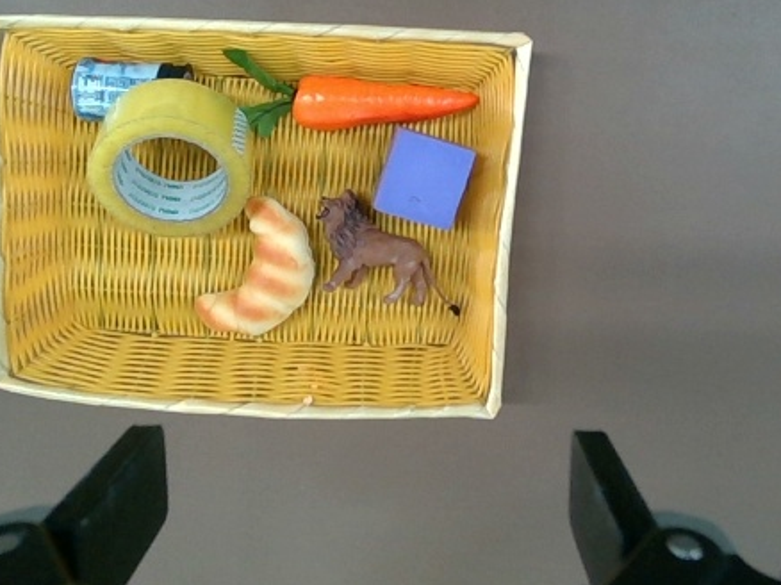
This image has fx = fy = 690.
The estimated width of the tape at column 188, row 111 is 108 mm.
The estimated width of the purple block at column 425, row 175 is 59 mm.
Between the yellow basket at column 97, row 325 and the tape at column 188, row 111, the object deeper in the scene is the yellow basket.
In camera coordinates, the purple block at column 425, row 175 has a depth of 506 mm.
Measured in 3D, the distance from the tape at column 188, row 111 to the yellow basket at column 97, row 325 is 220 mm.
